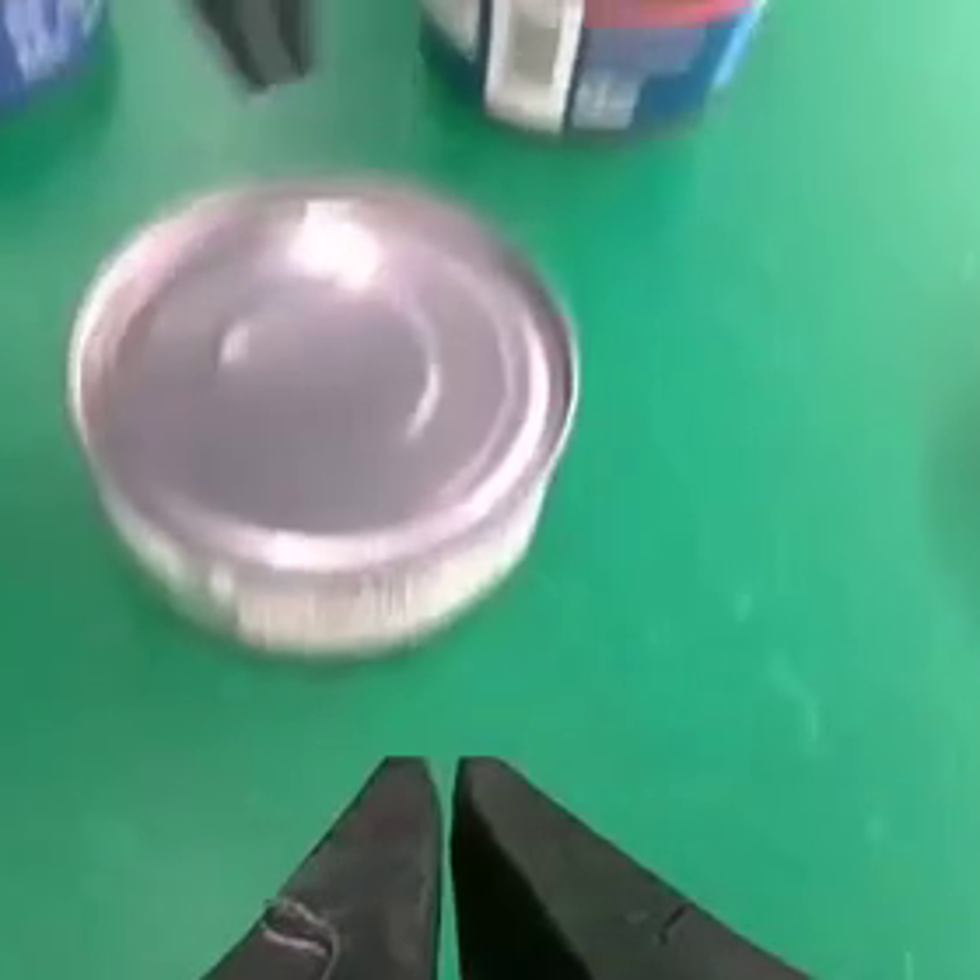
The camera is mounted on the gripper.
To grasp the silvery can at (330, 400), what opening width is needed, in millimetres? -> 81 mm
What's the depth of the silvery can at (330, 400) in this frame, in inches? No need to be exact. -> 7 in
